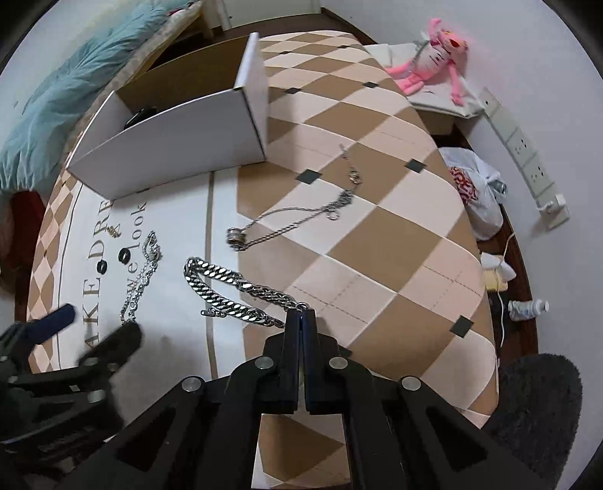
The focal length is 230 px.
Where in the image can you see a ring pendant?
[286,222]

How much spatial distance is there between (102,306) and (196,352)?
0.364ft

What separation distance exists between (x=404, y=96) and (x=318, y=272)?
0.208 meters

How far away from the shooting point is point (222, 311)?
13.8 centimetres

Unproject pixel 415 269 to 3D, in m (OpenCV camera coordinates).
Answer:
(0.071, 0.015, 0.134)

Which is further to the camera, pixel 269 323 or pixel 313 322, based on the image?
pixel 269 323

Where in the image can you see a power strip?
[526,157]

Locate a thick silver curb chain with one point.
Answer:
[231,309]

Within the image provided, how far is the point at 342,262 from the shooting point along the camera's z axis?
0.141 m

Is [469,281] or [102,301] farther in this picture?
[102,301]

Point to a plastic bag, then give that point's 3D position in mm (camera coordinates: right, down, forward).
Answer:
(472, 187), at (402, -141, 432)

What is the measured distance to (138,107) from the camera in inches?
7.63

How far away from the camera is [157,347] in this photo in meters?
0.132

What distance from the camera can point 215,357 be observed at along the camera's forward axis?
0.128m

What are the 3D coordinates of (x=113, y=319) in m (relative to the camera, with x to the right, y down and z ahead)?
(-0.157, 0.060, 0.141)

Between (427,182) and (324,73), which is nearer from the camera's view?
(427,182)

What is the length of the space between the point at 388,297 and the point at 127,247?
0.207m

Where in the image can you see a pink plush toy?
(434, 58)

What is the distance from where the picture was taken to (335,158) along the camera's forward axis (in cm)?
16.9

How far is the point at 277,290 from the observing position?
0.456 feet

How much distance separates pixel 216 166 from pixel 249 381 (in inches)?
6.26

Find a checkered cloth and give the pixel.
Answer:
(378,233)

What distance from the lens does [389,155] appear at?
0.166m
